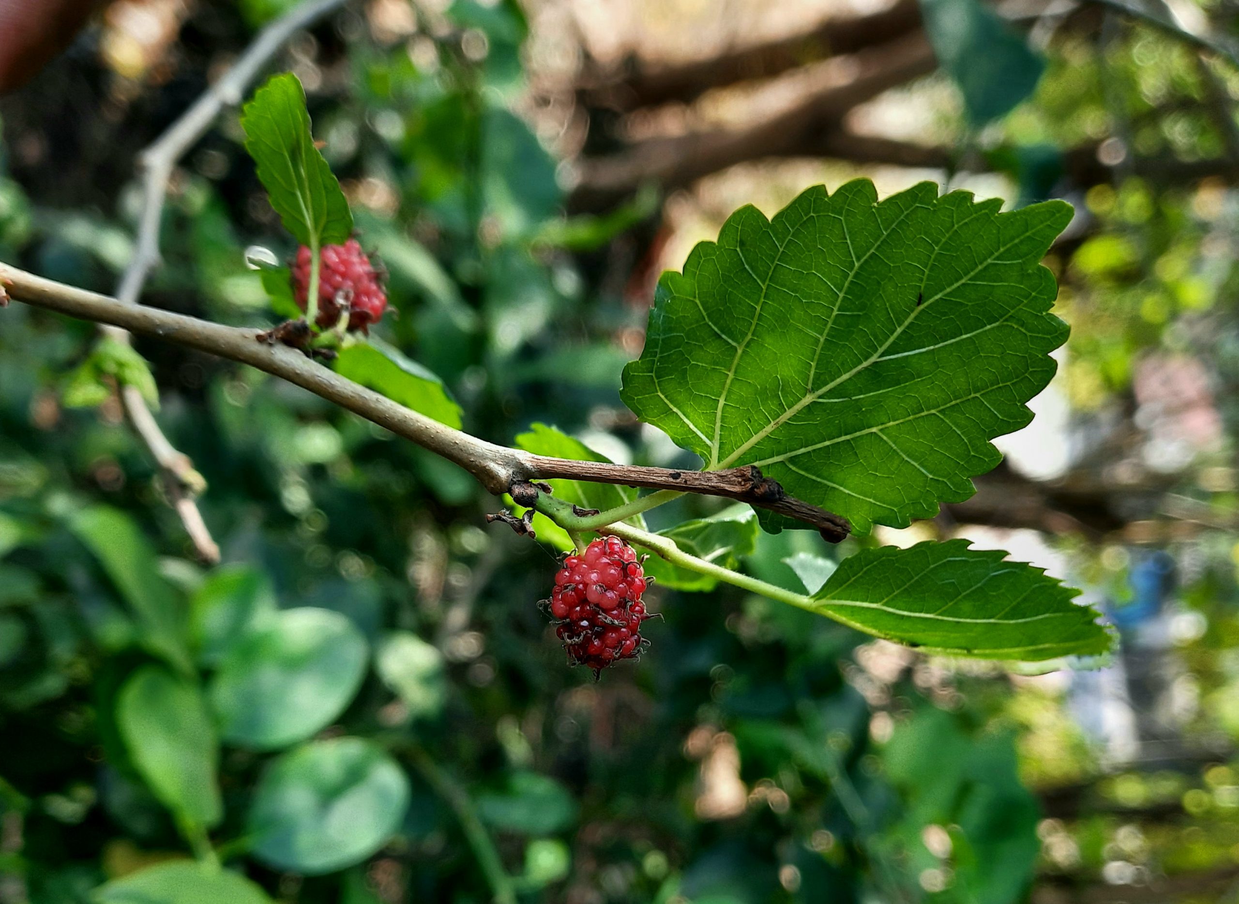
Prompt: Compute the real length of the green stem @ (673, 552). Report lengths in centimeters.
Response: The length of the green stem @ (673, 552) is about 4.2 cm.

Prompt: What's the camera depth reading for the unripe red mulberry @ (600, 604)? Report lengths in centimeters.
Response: Along the camera's viewing axis, the unripe red mulberry @ (600, 604) is 18.2 cm out.

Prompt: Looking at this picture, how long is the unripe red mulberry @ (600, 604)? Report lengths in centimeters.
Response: Measured end to end, the unripe red mulberry @ (600, 604) is approximately 2.0 cm.

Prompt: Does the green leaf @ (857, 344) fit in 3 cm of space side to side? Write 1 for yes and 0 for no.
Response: 0

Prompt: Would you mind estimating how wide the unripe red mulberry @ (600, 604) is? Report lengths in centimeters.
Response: Side to side, the width of the unripe red mulberry @ (600, 604) is about 1.4 cm.

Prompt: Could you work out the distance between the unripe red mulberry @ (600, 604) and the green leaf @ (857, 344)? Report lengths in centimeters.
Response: The actual distance between the unripe red mulberry @ (600, 604) and the green leaf @ (857, 344) is close to 5.2 cm.

